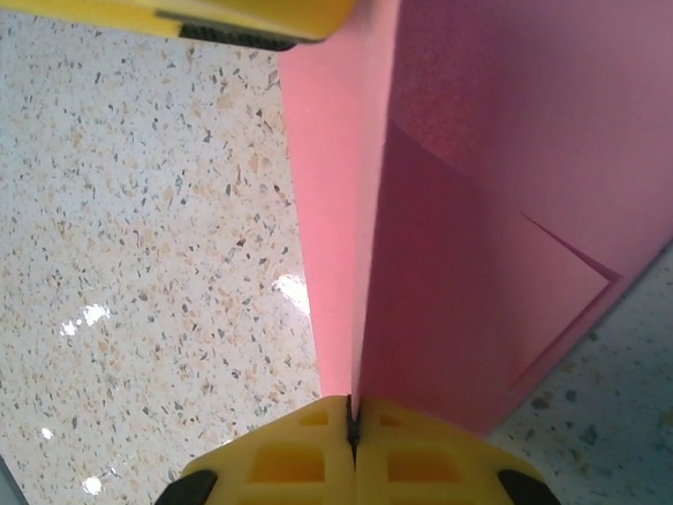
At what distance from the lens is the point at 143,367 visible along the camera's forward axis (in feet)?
0.507

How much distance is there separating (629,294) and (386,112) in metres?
0.059

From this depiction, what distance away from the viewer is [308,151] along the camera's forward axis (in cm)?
11.2

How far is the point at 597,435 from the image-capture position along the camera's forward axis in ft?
0.269

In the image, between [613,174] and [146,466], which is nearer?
[613,174]

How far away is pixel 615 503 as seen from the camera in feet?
0.266

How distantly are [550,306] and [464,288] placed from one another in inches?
0.66

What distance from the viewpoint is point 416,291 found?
98 millimetres

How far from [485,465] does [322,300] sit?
0.192 ft

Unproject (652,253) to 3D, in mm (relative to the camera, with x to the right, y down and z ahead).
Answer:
(54, 0, 75)

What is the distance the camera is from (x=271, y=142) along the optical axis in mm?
118

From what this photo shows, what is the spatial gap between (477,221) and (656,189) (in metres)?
0.031

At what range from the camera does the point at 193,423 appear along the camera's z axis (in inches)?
5.62

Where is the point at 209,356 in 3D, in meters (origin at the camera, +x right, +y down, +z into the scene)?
(-0.038, 0.031, 0.137)

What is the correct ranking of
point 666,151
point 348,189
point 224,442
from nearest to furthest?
point 666,151 → point 348,189 → point 224,442

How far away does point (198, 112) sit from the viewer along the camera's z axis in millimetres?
132

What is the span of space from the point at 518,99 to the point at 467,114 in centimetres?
1.0

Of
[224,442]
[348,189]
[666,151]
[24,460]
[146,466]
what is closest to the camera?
[666,151]

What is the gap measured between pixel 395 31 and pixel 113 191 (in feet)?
0.365

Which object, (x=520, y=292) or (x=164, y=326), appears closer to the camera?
(x=520, y=292)

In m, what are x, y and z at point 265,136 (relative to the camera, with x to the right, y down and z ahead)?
(-0.019, -0.030, 0.119)

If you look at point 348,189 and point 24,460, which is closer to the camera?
point 348,189

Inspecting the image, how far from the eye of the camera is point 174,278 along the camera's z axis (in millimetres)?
143
